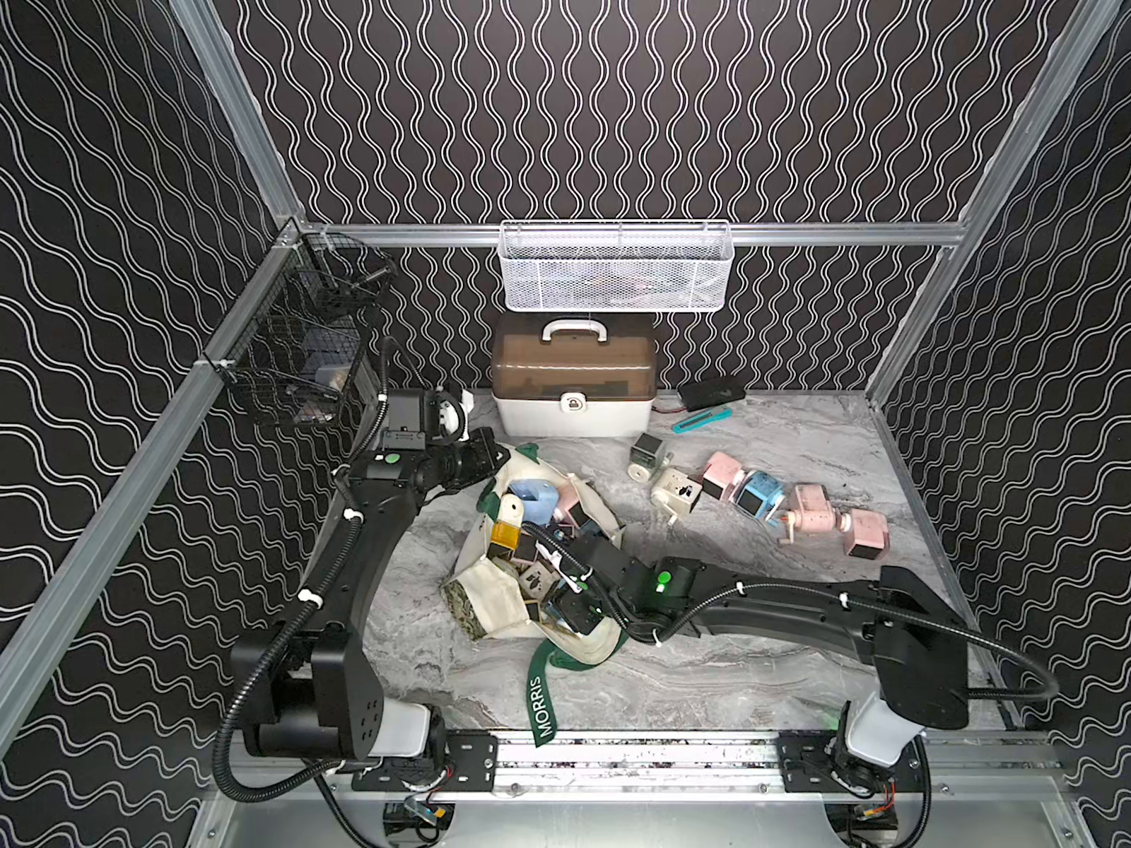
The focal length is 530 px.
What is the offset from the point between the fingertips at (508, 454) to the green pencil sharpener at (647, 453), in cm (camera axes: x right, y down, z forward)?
23.6, -0.1, 18.1
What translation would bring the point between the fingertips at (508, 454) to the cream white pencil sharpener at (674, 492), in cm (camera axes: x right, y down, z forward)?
28.6, 7.3, 16.9
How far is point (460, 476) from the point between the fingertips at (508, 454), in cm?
12.8
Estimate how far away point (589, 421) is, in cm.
110.1
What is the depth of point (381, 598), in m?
0.911
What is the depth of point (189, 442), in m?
0.663
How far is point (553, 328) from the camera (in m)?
1.049
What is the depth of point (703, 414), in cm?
117.7
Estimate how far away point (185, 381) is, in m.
0.694
